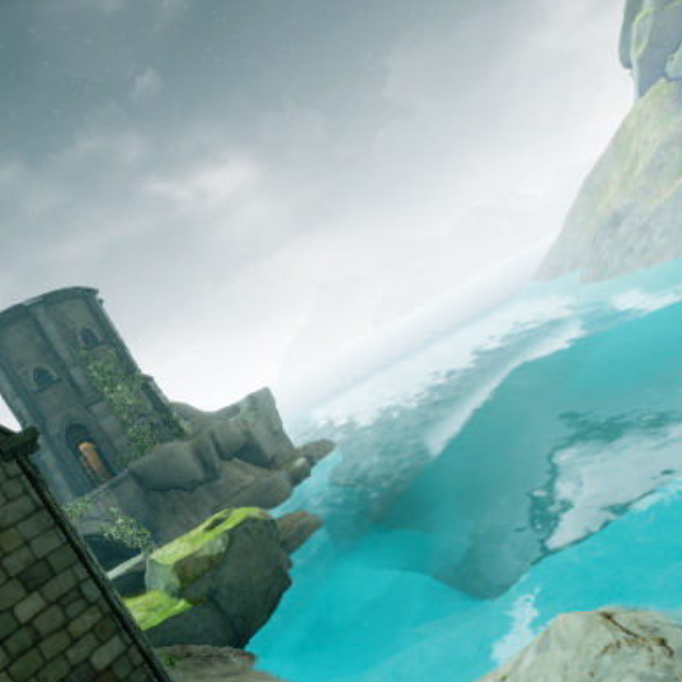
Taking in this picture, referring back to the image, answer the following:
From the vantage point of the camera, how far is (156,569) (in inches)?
569

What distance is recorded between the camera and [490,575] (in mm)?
22525

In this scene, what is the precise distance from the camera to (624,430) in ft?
97.4

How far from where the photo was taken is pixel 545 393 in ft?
132

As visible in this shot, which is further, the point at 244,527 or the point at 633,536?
the point at 244,527

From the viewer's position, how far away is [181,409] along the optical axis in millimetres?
37173

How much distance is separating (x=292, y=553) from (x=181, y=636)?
6.81 meters

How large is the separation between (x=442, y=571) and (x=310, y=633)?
8536 mm

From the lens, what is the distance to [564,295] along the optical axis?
58839 mm

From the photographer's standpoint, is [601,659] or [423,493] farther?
[423,493]

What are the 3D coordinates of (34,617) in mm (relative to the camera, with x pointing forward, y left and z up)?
(7285, 4108, -3744)

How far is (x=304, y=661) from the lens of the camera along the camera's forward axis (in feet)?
40.5

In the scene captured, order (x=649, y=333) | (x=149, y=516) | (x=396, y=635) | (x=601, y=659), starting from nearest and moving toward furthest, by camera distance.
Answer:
(x=601, y=659) < (x=396, y=635) < (x=149, y=516) < (x=649, y=333)

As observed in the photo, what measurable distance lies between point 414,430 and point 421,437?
3301mm

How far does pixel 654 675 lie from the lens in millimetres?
6201

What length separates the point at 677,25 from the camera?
58489 mm

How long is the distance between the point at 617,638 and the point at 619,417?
2593 centimetres

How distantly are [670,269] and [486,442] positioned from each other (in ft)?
55.6

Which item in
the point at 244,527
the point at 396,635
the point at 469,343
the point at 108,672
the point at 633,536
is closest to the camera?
the point at 108,672

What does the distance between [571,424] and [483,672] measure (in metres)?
26.9

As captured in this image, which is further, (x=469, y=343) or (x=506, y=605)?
(x=469, y=343)

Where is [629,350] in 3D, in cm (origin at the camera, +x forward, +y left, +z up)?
(3264, -1684, -77)

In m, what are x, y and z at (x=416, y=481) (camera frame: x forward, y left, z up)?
(37.09, -5.10, -9.66)
